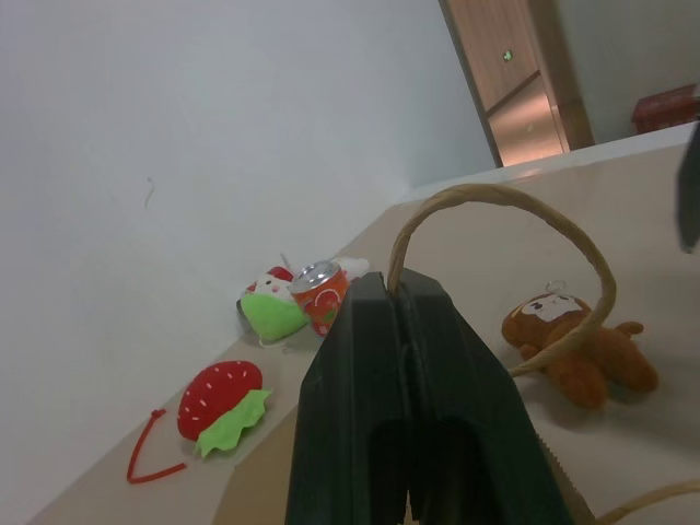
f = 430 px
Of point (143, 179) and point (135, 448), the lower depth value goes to point (135, 448).
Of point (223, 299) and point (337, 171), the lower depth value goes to point (223, 299).
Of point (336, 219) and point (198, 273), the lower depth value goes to point (198, 273).
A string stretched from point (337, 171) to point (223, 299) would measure 34 centimeters.
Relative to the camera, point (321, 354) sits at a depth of 7 centimeters.
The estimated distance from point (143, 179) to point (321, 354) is 60 centimeters.
